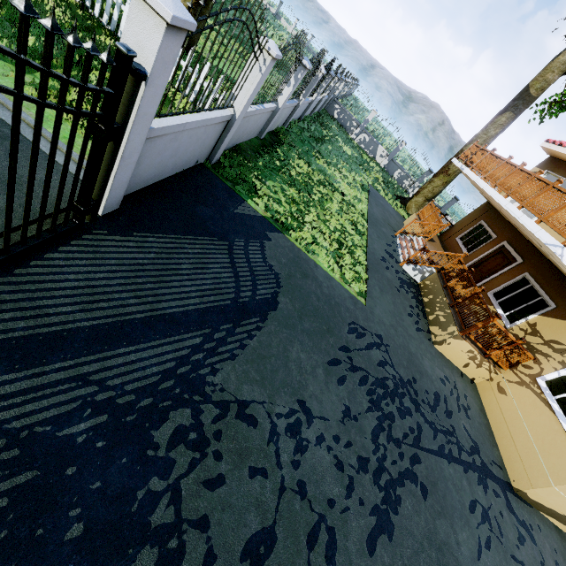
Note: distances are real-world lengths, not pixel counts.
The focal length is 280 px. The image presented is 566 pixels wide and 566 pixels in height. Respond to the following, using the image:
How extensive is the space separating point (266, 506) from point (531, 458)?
23.8 ft

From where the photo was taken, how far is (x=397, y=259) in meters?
11.4

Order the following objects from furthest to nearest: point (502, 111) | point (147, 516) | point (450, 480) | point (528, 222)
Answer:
point (502, 111), point (528, 222), point (450, 480), point (147, 516)

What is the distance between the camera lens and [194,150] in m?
5.41

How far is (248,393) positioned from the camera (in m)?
3.68

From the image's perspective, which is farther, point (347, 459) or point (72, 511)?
point (347, 459)

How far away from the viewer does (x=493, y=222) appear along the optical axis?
1330cm

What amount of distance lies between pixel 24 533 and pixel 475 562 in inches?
239

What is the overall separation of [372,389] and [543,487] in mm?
4735

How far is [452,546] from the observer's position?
14.3 feet

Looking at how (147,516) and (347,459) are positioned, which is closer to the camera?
(147,516)

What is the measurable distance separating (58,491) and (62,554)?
1.30 ft

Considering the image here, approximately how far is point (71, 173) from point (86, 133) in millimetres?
1760

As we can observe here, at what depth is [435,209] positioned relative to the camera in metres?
14.6

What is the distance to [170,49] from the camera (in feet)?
8.92

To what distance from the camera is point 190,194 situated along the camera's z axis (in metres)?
5.36

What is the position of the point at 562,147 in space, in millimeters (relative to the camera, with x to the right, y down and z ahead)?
(11799, -5723, 11930)

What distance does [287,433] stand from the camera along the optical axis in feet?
12.1

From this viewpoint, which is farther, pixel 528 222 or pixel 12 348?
pixel 528 222

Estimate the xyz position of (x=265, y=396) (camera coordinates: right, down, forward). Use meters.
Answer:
(-0.23, 1.53, 3.82)

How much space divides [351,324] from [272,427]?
10.8 feet

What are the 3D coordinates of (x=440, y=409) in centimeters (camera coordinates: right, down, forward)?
(368, 294, 660)

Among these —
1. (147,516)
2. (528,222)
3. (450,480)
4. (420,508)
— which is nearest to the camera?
(147,516)
